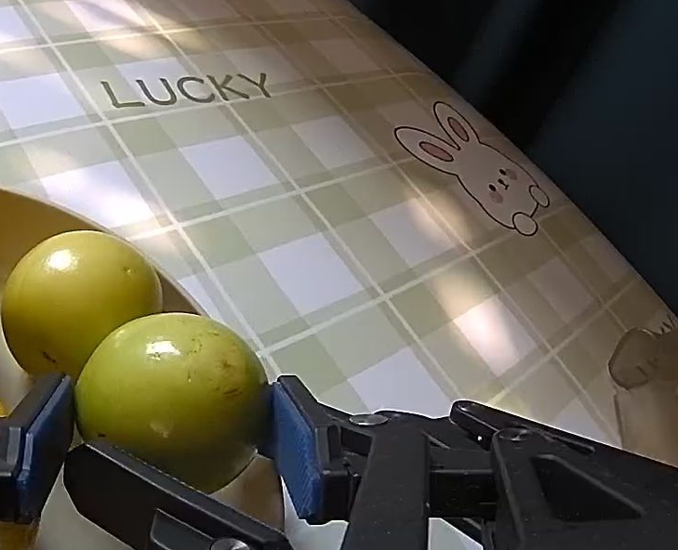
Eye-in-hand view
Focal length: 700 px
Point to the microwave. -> This image doesn't seem to have a microwave in it.
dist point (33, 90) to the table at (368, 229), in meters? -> Approximately 0.157 meters.
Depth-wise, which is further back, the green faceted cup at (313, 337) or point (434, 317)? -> This photo doesn't show any green faceted cup.
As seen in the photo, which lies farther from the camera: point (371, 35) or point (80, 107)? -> point (371, 35)
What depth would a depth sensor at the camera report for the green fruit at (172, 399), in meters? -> The green fruit at (172, 399) sits about 0.137 meters away.
